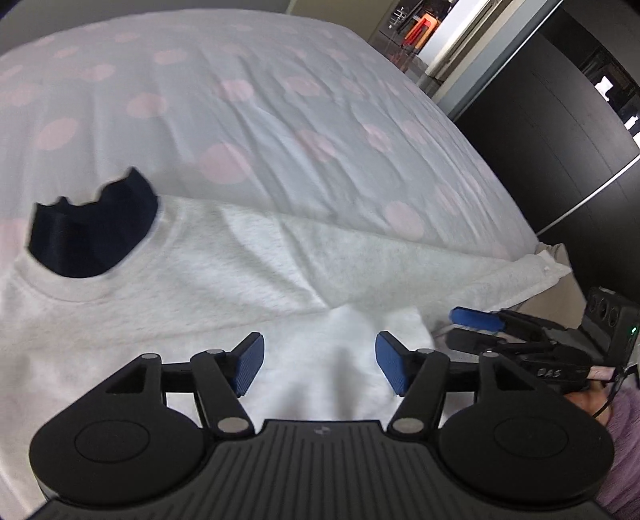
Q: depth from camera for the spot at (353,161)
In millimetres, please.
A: 433 millimetres
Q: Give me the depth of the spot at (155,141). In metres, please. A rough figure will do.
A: 0.31 metres
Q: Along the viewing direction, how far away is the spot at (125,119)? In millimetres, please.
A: 310 millimetres
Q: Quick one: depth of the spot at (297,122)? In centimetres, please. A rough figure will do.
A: 43 centimetres
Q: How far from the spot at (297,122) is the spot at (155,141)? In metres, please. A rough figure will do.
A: 0.22 metres
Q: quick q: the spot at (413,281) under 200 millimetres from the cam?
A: No
